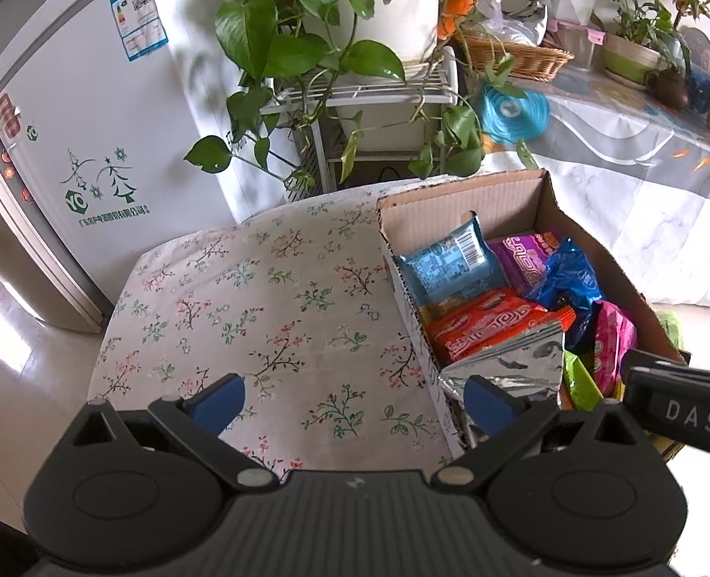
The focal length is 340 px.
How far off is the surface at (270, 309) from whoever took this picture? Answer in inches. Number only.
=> 13.9
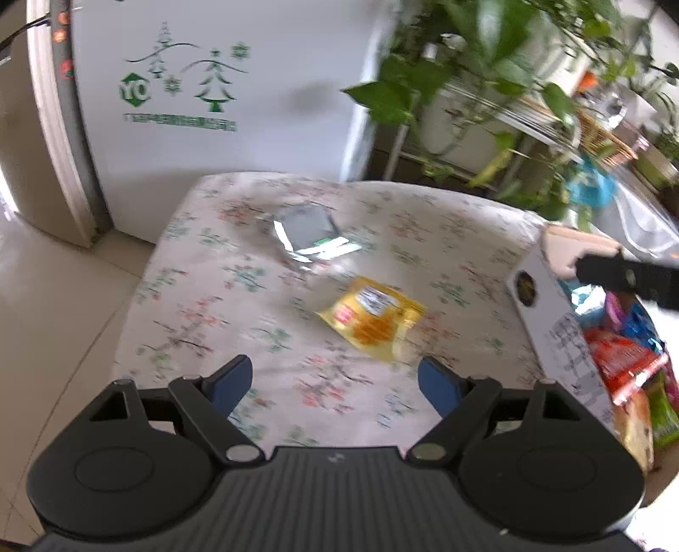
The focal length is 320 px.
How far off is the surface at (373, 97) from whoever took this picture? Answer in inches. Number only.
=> 10.6
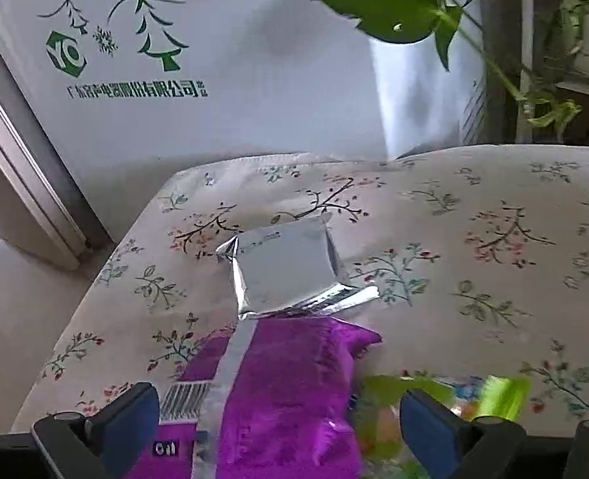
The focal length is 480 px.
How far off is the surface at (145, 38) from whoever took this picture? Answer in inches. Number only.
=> 14.6
